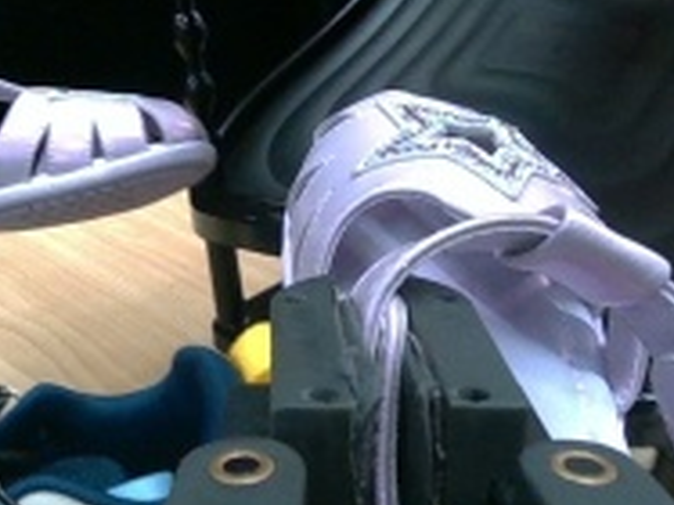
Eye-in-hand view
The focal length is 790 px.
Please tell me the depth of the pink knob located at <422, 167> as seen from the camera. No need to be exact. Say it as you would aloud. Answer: no pink knob in view
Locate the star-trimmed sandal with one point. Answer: <473, 207>
